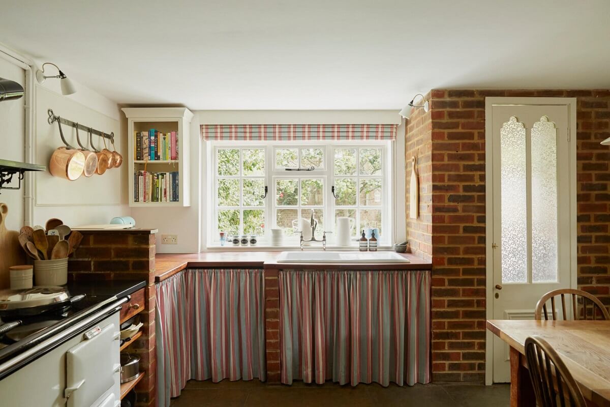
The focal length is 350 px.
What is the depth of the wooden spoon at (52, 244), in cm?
198.5
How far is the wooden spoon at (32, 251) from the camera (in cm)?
193.0
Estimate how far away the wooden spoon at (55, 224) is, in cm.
213.5
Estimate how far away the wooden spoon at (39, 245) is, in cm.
195.1
